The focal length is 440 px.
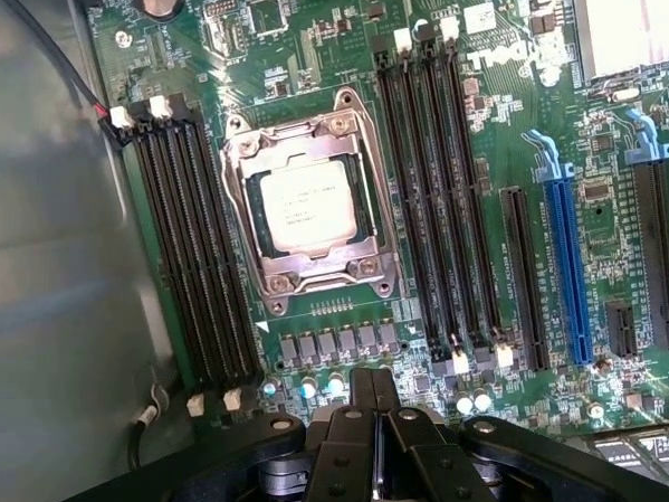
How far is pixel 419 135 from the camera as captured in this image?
20.6cm

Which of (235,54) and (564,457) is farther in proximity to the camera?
(235,54)

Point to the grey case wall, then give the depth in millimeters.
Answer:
[47,267], 170 millimeters

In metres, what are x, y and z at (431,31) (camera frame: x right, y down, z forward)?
(0.041, -0.093, 0.187)

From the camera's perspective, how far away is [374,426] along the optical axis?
0.343ft

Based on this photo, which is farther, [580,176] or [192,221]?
[192,221]

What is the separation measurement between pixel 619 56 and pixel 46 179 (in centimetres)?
24.5

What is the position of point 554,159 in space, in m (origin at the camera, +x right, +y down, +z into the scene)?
(0.096, -0.040, 0.191)

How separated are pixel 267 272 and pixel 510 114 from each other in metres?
0.138

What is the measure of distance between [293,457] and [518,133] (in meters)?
0.176

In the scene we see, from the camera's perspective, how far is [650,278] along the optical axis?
0.205 m

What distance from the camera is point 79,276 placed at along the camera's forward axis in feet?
0.611

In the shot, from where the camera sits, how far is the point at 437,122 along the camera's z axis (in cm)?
20.4

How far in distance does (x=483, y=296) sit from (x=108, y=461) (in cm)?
18.4

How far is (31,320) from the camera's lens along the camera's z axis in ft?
0.519

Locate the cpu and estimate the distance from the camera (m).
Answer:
(311, 206), 0.213 m

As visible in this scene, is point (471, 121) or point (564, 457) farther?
point (471, 121)

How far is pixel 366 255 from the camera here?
0.215m

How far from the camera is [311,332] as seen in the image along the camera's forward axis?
0.227 metres
